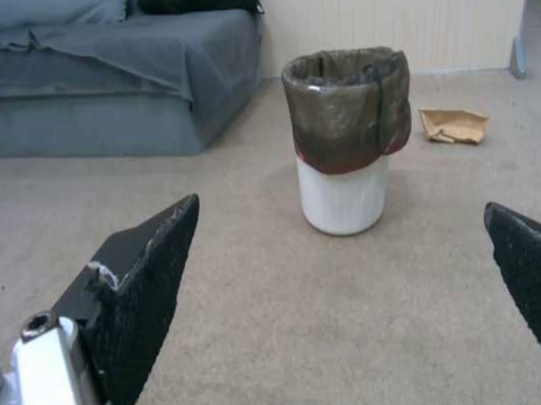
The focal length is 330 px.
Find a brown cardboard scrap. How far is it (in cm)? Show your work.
Position in the image: (452, 125)
Endpoints: (422, 125), (485, 127)
Span in pixels = √((485 - 422)² + (127 - 125)²) = 63 px
Real span ≈ 18.0 cm
Distance = focal length × real span / span in pixels = 330 × 18.0 / 63 = 94.3 cm
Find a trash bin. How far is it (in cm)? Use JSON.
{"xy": [346, 137], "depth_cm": 60.9}
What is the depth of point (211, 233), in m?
0.775
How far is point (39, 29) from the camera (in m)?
1.270
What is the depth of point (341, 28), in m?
1.591
